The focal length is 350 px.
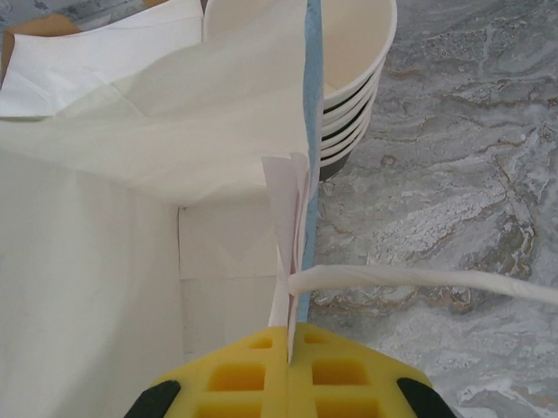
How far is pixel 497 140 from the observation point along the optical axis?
0.323 m

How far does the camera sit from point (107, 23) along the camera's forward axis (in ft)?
1.318

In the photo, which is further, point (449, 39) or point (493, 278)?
point (449, 39)

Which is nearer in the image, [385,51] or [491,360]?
[385,51]

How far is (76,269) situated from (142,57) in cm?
22.4

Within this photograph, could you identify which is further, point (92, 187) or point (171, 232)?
point (171, 232)

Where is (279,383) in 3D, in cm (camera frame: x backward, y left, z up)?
(-6.3, 0.0, -3.1)

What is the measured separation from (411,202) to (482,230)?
2.62 inches

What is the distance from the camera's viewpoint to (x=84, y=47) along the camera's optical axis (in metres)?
0.362

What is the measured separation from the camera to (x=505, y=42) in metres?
0.337

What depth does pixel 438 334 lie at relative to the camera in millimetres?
302

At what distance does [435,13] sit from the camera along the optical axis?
353mm

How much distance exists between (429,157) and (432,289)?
122mm

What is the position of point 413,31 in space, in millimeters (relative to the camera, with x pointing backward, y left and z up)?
(-353, -137, 181)

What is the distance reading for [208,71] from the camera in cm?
15.9

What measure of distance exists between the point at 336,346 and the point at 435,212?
27.9 centimetres

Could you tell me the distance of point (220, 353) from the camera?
7.4 centimetres

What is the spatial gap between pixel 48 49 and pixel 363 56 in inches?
14.12

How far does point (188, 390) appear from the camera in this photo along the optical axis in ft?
0.201

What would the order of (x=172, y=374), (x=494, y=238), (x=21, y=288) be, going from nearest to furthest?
(x=172, y=374), (x=21, y=288), (x=494, y=238)

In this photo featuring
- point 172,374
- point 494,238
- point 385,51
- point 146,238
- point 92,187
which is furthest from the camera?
point 494,238

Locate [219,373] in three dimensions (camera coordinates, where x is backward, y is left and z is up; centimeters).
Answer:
(-7.0, 1.2, -3.3)

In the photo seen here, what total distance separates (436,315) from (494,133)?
0.178 meters
